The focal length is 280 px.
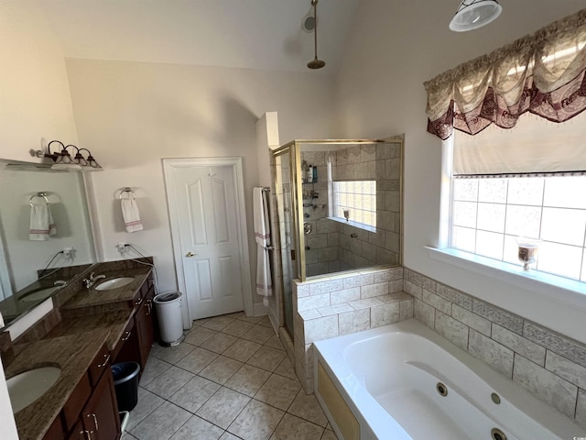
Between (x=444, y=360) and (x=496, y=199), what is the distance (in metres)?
1.23

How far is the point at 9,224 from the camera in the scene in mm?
1887

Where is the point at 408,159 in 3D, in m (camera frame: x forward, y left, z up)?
(2.40, -1.01, 0.53)

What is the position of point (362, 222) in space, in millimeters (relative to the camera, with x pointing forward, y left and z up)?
(3078, -772, -26)

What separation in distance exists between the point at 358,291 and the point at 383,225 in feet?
2.44

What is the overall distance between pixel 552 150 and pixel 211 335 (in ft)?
11.3

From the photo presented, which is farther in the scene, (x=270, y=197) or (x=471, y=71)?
(x=270, y=197)

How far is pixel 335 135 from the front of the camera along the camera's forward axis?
3643 millimetres

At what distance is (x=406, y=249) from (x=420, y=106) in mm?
1233

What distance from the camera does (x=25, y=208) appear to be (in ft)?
6.72

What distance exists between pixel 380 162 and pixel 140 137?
2601 millimetres

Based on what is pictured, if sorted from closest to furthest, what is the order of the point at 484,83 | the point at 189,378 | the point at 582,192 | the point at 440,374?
the point at 582,192 < the point at 484,83 < the point at 440,374 < the point at 189,378

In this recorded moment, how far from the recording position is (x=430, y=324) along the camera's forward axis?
7.72 feet

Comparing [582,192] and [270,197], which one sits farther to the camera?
[270,197]

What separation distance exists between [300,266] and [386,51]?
2.11 meters

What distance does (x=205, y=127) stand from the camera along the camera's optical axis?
128 inches

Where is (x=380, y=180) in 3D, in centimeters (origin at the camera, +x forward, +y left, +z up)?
(280, -89, 40)

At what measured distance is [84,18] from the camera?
2531 mm

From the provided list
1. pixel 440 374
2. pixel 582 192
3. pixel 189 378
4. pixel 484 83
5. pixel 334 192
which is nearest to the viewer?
pixel 582 192

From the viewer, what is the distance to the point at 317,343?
2232mm

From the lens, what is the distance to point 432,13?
202cm

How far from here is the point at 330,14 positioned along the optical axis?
2863mm
